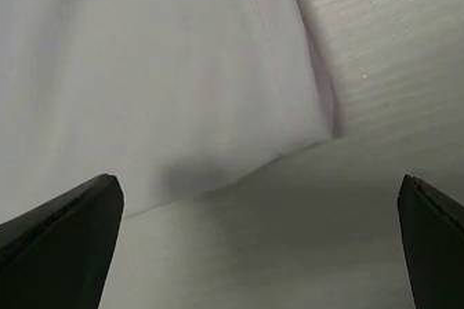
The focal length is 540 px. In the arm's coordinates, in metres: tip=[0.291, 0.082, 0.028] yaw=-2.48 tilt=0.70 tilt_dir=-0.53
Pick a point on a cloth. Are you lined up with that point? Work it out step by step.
Cloth: pixel (68, 2)
Going straight down, the gripper lands at: (279, 171)
Gap right in the picture ≈ -0.070 m
Gap up in the picture ≈ 0.050 m
Picture right, in the arm's axes = (cos(yaw), sin(yaw)) = (cos(-2.48), sin(-2.48)) = (-0.789, -0.614)
Picture up, in the arm's axes = (-sin(yaw), cos(yaw)) = (0.614, -0.789)
Move = gap right · picture right + gap up · picture up = -0.070 · (-0.789, -0.614) + 0.050 · (0.614, -0.789) = (0.086, 0.004) m
Goal = tip + move = (0.291, 0.082) + (0.086, 0.004) = (0.377, 0.086) m
Distance to move = √(0.086² + 0.004²) = 0.086 m
Lined up (within 0.02 m)? 0.086 ≥ 0.02, so no
